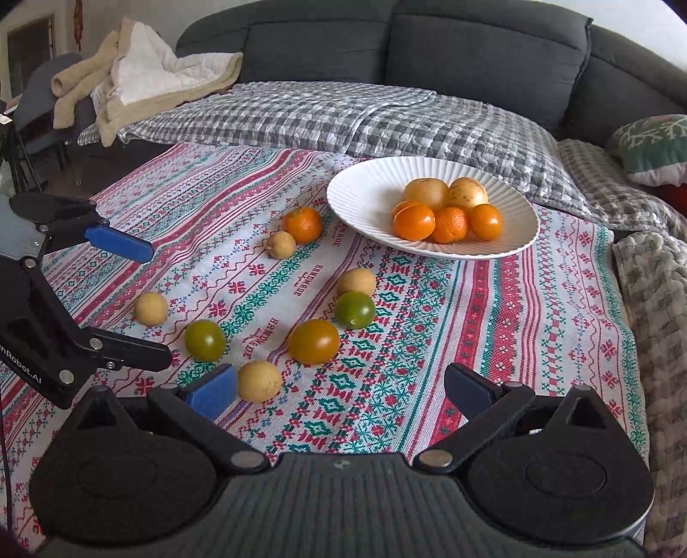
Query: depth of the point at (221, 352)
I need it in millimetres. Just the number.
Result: 205
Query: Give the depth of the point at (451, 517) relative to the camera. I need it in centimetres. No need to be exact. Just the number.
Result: 4
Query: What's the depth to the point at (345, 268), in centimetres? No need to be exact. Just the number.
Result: 28
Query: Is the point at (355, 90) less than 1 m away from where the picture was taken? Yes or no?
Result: Yes
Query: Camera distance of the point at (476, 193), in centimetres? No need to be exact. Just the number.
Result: 27
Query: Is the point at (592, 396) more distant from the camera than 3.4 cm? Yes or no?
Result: Yes
